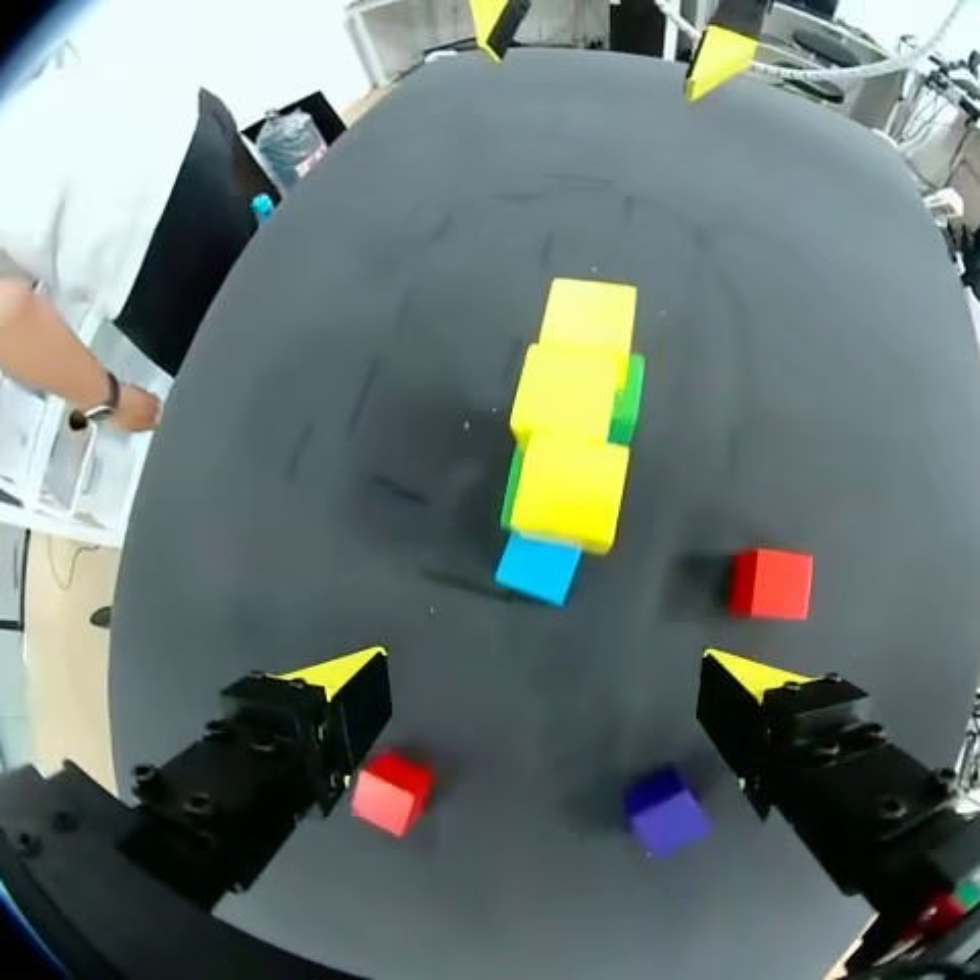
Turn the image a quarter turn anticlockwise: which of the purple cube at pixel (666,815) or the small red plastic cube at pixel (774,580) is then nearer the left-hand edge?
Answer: The small red plastic cube.
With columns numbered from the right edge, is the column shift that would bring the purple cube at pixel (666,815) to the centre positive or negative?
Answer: Positive.
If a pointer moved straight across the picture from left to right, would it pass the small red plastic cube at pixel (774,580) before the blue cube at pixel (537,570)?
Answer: No.
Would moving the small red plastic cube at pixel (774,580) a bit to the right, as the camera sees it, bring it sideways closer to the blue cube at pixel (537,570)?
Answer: No.
